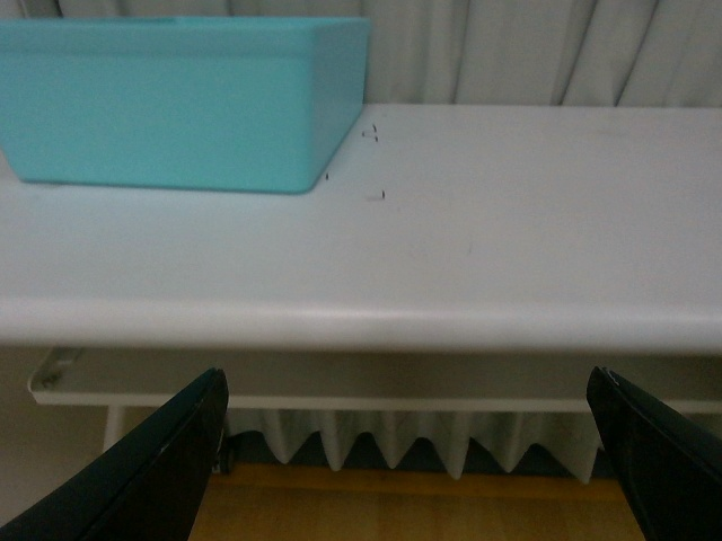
[INFO] true distance pixel x=483, y=268 to the wooden floor at x=407, y=506 (cm): 72.9
[INFO] estimated 3D distance, pixel x=289, y=312 to pixel x=69, y=315 (cm): 11.2
[INFO] depth to pixel x=465, y=53 (cm): 53.3
[INFO] distance from camera to the wooden floor at x=407, y=506 (cm): 84.5
[INFO] estimated depth of pixel x=483, y=268 (cm): 26.3
[INFO] pixel x=269, y=315 / pixel x=87, y=193 distance (cm): 21.6
